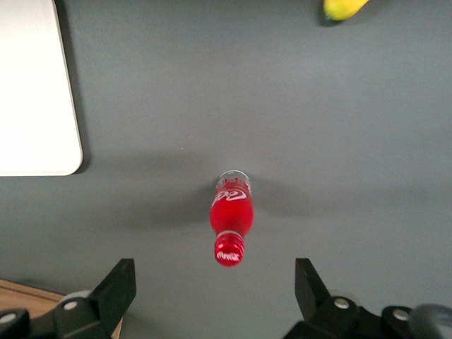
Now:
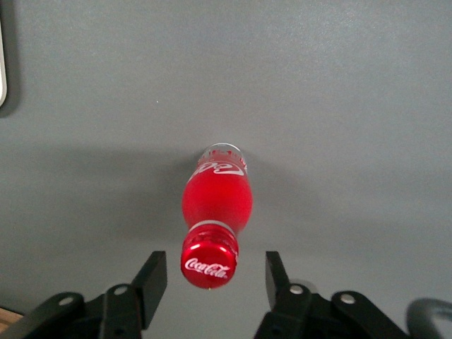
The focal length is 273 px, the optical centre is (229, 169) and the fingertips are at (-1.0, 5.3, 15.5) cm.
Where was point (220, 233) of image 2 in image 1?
[233, 238]
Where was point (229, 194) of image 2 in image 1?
[237, 213]
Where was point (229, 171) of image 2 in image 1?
[236, 197]
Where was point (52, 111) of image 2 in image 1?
[113, 165]
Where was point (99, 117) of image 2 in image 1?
[145, 164]
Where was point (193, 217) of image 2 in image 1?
[217, 229]
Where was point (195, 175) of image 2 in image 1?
[215, 202]
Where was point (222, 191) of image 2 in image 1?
[233, 211]
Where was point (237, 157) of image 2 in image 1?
[242, 182]
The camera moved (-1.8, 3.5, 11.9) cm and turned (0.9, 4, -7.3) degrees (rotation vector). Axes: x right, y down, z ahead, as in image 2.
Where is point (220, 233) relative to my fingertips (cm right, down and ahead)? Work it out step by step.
Match in image 1: (233, 238)
Lens distortion: small
Corrected for the turn = (233, 238) rotated by (-0.9, -4, 7.3) degrees = (205, 241)
Shift in x = 205 − 220 = -15 px
Pixels from centre = 205 − 229 = -24 px
Depth = (focal length × move right − pixels from centre × move ahead) ÷ shift = (273 × (-1.8) − (-24) × 11.9) ÷ (-15) = (-491.4 − (-285.6)) ÷ (-15) = -205.8 ÷ (-15) = 13.7 cm
Right of the camera = (x − centre x) × depth ÷ focal length = (220 − 229) × 13.7 ÷ 273 = -0.5 cm
Down from the camera = (y − centre y) × depth ÷ focal length = (233 − 169) × 13.7 ÷ 273 = 3.2 cm
Offset = (right, down, depth) − fingertips = (-0.5, 3.2, 13.7) − (-1.0, 5.3, 15.5) = (0.5, -2.1, -1.8) cm
Is that point where the fingertips would close? no
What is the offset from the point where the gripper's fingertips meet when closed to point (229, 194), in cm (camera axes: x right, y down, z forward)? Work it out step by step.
Match in image 1: (237, 213)
Lens distortion: small
Corrected for the turn = (237, 213) rotated by (-0.9, -4, 7.3) degrees = (212, 217)
Shift in y = 217 − 194 = 23 px
Pixels from centre = 217 − 169 = 48 px
Depth = (focal length × move down − pixels from centre × move ahead) ÷ shift = (273 × 3.5 − 48 × 11.9) ÷ 23 = (955.5 − 571.2) ÷ 23 = 384.3 ÷ 23 = 16.7 cm
Right of the camera = (x − centre x) × depth ÷ focal length = (229 − 229) × 16.7 ÷ 273 = 0.0 cm
Down from the camera = (y − centre y) × depth ÷ focal length = (194 − 169) × 16.7 ÷ 273 = 1.5 cm
Offset = (right, down, depth) − fingertips = (0.0, 1.5, 16.7) − (-1.0, 5.3, 15.5) = (1.0, -3.8, 1.2) cm
Is that point where the fingertips would close? no
